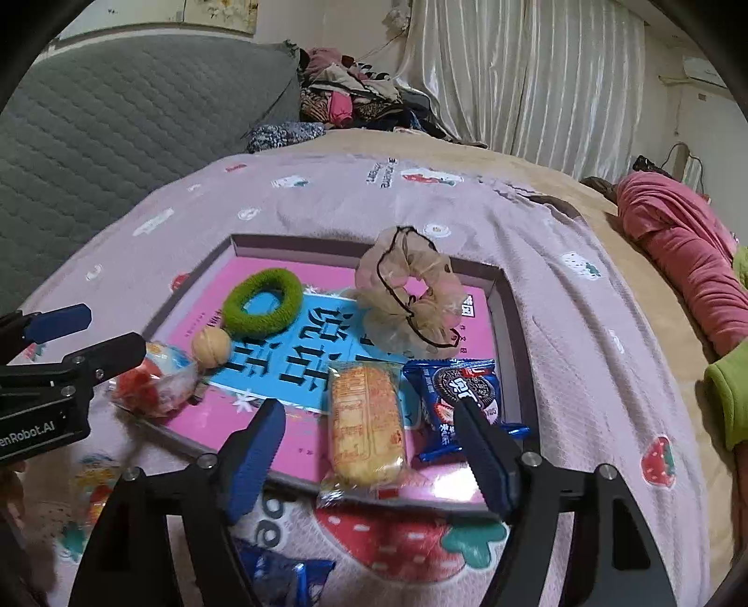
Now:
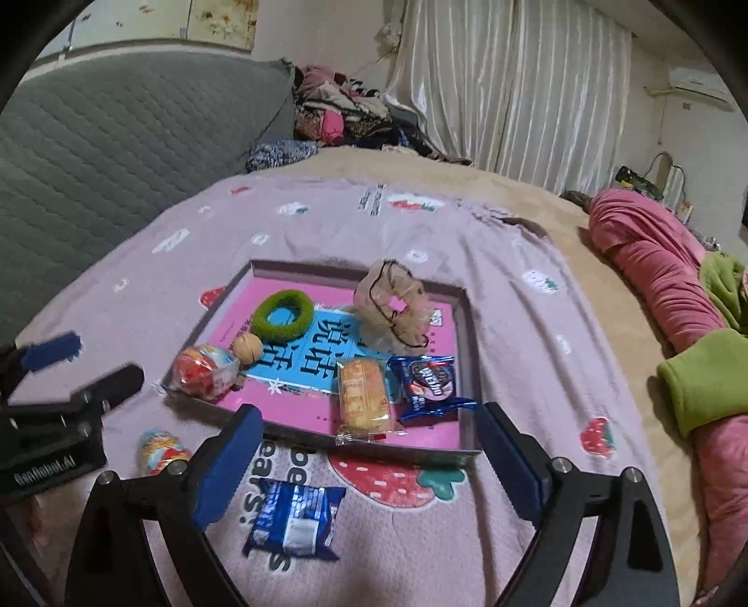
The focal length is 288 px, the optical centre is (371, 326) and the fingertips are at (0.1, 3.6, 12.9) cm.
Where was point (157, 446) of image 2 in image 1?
[88, 481]
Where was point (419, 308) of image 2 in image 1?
[445, 292]
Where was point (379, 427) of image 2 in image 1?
[387, 480]
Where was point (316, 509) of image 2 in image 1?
[289, 595]
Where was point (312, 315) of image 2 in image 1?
[301, 302]
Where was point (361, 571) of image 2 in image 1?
out of view
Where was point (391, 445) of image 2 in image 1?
[405, 505]
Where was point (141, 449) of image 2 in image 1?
[74, 482]
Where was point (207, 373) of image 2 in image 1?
[151, 382]
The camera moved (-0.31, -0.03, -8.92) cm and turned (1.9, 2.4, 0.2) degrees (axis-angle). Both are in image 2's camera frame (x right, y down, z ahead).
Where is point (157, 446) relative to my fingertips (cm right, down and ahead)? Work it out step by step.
In image 1: (88, 481)
Lens distortion: too large to triangulate
Depth ≈ 16.3 cm
Right of the camera ≈ -16.6 cm
Down from the camera ≈ 9.3 cm
From the fingertips = (right, down, depth) - fingertips = (-16.6, 9.3, 16.3) - (0.1, 3.6, 12.9) = (-16.7, 5.7, 3.4) cm
Would the fingertips close on that exact spot? no
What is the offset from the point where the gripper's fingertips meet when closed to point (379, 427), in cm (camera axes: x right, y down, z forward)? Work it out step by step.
In image 1: (387, 480)
Lens distortion: too large to triangulate
Depth ≈ 21.1 cm
Right of the camera ≈ 0.6 cm
Down from the camera ≈ 7.7 cm
From the fingertips = (right, down, depth) - fingertips = (0.6, 7.7, 21.1) - (0.1, 3.6, 12.9) = (0.5, 4.1, 8.2) cm
Would the fingertips close on that exact spot? no
